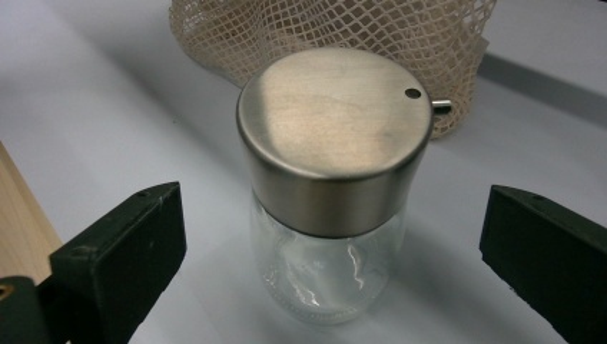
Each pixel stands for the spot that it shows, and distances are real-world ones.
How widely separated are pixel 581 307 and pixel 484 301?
0.097 m

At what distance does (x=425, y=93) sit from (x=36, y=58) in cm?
35.6

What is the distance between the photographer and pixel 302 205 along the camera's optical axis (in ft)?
0.244

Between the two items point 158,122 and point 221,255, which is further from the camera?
point 158,122

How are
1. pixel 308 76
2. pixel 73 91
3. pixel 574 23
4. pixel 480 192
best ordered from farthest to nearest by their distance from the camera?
1. pixel 574 23
2. pixel 73 91
3. pixel 480 192
4. pixel 308 76

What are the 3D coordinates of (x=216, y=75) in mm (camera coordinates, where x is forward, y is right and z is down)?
(262, -72, -82)

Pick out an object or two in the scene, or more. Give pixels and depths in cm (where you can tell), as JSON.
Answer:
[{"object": "brushed metal lid", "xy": [334, 113], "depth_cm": 7.6}, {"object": "clear glass jar", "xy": [329, 194]}]

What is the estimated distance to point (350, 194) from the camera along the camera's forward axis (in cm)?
6.9

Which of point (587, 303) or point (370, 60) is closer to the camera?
point (587, 303)

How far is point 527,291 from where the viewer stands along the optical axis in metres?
0.073

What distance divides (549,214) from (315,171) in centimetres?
5.2

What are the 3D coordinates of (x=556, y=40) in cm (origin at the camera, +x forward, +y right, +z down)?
(28.2, 23.2, -12.1)

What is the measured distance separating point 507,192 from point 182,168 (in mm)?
179

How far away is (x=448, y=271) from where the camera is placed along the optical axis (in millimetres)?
156

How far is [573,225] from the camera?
0.064m

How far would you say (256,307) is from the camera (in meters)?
0.148

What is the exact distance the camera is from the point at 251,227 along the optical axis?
174mm

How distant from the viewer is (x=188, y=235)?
0.565ft
